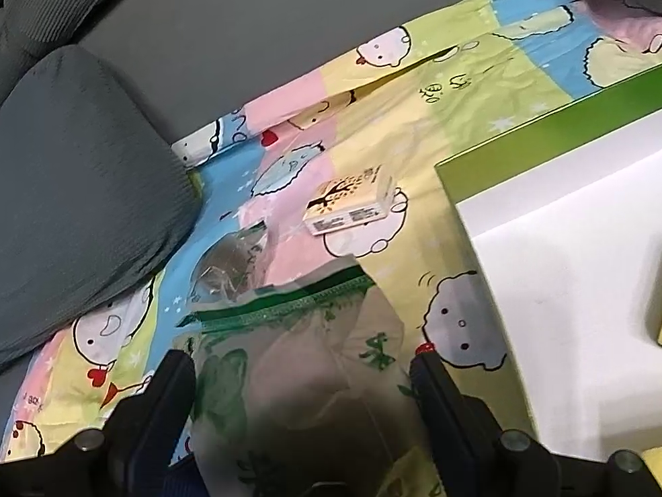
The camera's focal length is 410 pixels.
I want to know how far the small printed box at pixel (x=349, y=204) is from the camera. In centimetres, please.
Its depth is about 32.8 cm.
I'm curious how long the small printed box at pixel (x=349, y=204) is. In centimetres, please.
Around 8.2 cm long.
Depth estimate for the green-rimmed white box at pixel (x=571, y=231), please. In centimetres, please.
22.2 cm from the camera.
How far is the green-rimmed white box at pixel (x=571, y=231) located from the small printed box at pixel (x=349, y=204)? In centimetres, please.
approx 17.2 cm
